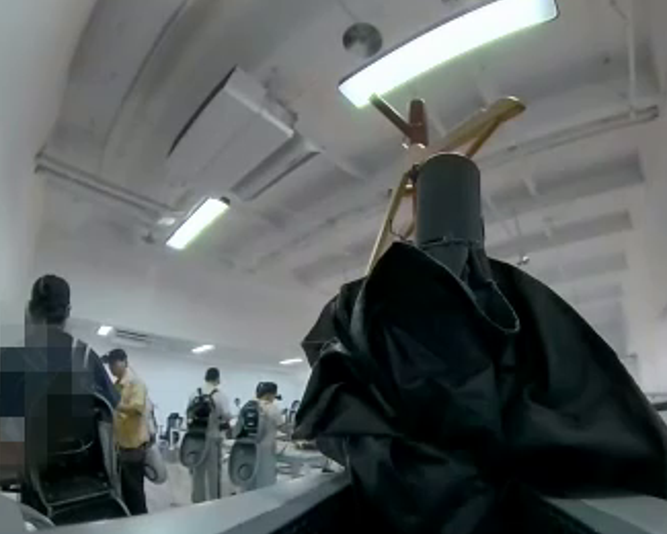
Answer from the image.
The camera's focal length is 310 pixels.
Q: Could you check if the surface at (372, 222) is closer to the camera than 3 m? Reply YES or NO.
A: NO
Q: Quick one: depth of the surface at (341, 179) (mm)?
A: 3136 mm
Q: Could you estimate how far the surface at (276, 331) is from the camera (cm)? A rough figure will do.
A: 471 cm
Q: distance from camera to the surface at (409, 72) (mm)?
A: 1527 mm
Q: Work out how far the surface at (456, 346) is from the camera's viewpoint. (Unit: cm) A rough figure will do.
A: 9 cm
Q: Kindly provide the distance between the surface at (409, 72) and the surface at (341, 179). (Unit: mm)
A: 1643 mm
